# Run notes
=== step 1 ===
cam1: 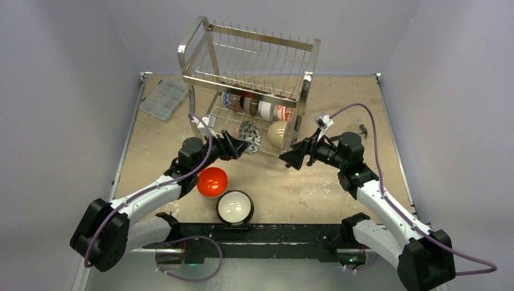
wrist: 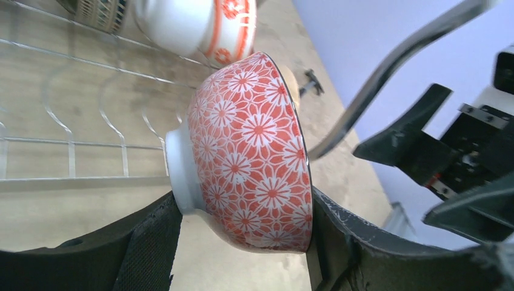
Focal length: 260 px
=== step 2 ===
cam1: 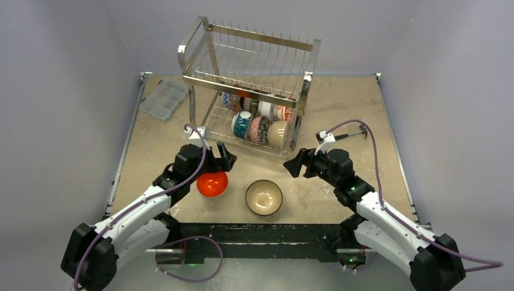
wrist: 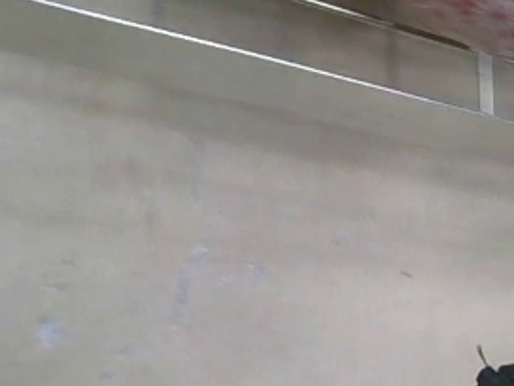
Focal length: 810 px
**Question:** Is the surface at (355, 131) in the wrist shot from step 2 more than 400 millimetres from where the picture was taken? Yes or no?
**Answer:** No.

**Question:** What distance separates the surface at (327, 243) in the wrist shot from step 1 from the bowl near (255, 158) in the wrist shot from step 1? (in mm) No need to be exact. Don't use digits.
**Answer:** Forty-one millimetres.

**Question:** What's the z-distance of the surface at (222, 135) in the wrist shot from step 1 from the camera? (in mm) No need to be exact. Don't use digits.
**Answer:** One hundred three millimetres.

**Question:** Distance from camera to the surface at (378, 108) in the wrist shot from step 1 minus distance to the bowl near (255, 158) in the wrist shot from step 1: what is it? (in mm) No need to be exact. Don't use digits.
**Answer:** Five hundred ninety millimetres.

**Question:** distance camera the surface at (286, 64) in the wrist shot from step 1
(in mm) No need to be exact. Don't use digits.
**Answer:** Five hundred ninety millimetres.

